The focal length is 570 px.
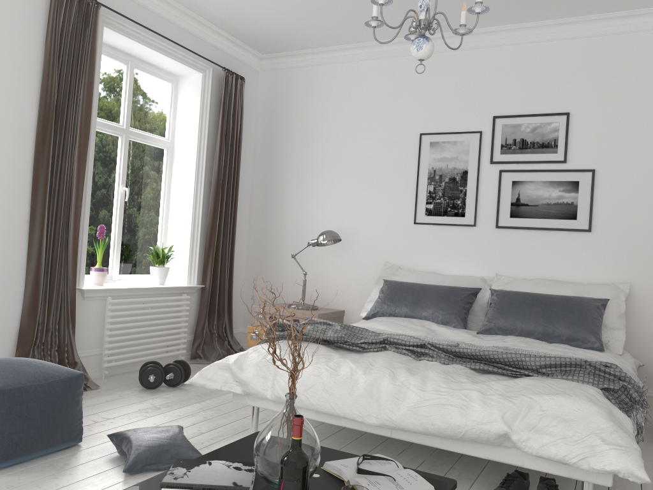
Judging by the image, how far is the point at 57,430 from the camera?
8.73 ft

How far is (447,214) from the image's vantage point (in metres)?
4.89

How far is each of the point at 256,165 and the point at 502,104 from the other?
2.49 meters

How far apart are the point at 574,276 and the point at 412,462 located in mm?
2284

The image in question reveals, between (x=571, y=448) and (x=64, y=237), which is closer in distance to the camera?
(x=571, y=448)

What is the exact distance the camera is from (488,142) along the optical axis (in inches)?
188

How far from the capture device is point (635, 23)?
4279 millimetres

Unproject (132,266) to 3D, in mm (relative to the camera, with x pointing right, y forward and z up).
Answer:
(-1709, 4977, -188)

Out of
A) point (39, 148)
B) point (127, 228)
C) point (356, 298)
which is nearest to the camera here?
point (39, 148)

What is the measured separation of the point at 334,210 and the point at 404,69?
1.44 m

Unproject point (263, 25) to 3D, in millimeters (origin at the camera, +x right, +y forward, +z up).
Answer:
(-558, 5022, 1945)

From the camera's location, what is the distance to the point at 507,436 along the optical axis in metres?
2.34

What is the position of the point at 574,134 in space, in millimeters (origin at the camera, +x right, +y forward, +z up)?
(1959, 4461, 868)

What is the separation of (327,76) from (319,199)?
1.20 meters

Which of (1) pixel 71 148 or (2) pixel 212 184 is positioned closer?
(1) pixel 71 148

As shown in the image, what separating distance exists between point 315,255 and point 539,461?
3375 millimetres

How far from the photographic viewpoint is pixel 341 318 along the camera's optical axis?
5042mm

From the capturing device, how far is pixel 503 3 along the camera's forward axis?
4.27m

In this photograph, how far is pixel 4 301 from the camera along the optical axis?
358cm

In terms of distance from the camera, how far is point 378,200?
17.1 ft

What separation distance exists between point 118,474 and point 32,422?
455 mm

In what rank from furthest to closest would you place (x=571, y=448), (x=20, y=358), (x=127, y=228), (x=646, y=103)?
(x=127, y=228)
(x=646, y=103)
(x=20, y=358)
(x=571, y=448)
